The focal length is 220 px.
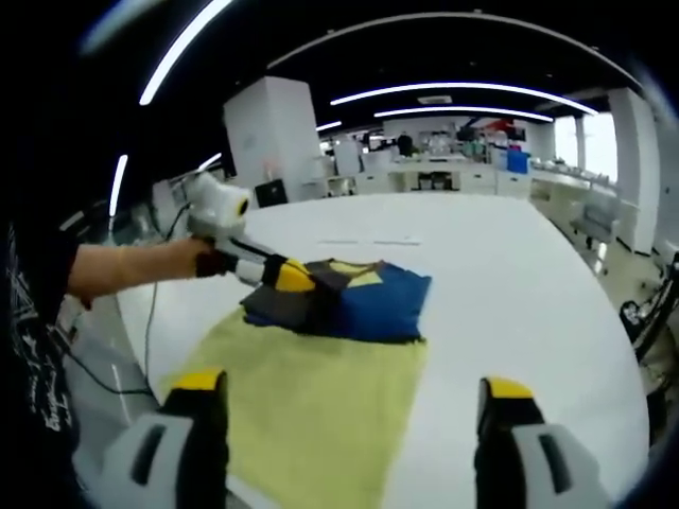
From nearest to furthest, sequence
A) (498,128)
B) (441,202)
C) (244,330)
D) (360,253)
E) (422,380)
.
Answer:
(422,380), (244,330), (360,253), (441,202), (498,128)

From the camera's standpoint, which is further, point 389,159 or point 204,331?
point 389,159

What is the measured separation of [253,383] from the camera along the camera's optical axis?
0.250 m

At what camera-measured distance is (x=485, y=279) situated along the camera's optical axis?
35.3 centimetres

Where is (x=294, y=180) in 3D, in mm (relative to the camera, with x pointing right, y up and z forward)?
(-759, 1277, 2805)

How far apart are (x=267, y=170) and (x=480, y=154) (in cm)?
499.2

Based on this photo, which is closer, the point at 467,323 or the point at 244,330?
the point at 467,323

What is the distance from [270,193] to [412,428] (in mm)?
2950

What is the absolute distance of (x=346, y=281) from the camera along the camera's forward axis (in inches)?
16.69

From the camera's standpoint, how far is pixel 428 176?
14.727 ft

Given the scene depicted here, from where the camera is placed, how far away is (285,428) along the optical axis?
0.624ft

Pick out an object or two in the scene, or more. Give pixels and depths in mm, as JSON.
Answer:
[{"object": "template mat", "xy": [317, 403], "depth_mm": 217}, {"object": "garment", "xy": [361, 298], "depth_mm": 369}]

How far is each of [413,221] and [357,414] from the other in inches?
23.74

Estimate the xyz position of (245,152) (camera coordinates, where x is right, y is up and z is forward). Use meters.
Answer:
(-1.520, 1.778, 2.643)

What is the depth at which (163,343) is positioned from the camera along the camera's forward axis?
34.0 cm

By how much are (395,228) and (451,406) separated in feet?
1.756

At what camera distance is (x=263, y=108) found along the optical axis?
2.227 m

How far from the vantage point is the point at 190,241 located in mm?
225
